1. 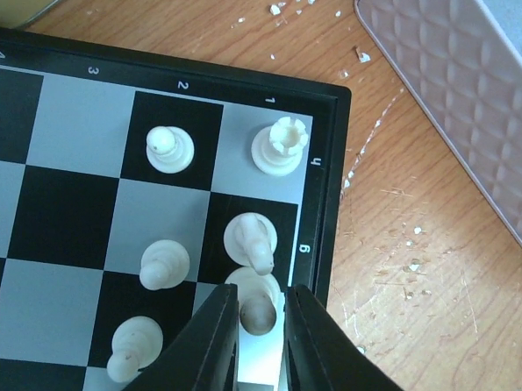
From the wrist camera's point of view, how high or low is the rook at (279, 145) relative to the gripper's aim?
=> 4 cm up.
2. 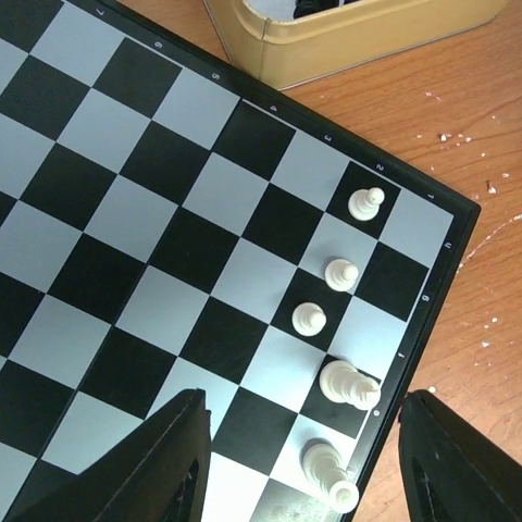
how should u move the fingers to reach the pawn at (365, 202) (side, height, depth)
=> 3 cm to the right, 1 cm up, 13 cm forward.
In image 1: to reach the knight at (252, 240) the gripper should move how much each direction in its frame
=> 0 cm to the left, 2 cm up, 1 cm forward.
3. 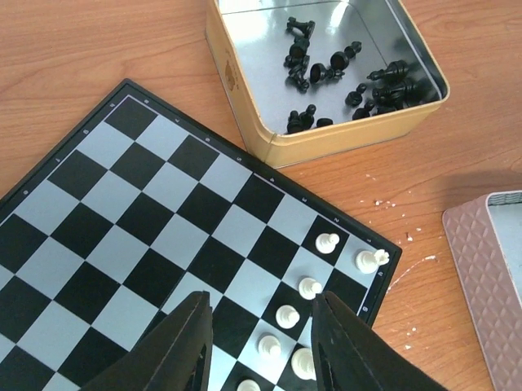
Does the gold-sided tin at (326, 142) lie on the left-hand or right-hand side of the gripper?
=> Right.
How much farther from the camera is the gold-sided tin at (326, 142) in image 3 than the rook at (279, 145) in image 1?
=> 17 cm.
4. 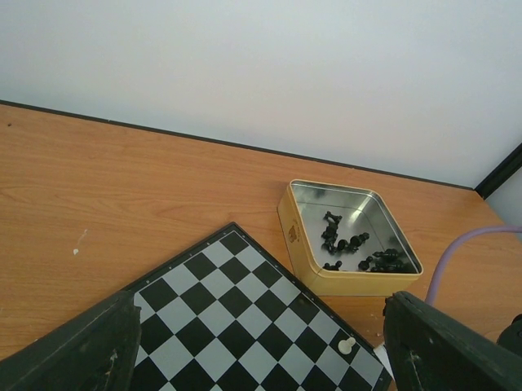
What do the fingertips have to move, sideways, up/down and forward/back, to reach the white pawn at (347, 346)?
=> 10 cm to the right, 25 cm down, 20 cm forward.
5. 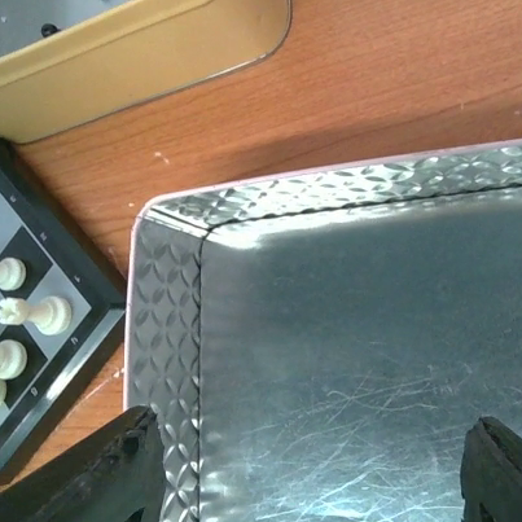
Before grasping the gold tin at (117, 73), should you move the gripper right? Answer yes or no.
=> No.
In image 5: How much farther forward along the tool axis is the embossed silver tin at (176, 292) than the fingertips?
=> 11 cm.
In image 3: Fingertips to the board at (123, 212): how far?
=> 18 cm.
